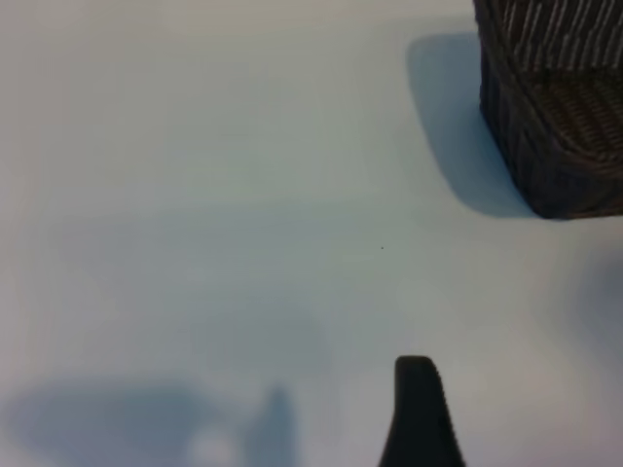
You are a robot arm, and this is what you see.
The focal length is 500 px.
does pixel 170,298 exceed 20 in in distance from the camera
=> no
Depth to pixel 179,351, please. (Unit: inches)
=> 13.4 in
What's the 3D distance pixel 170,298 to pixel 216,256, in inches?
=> 1.8 in
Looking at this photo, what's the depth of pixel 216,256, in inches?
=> 15.2 in
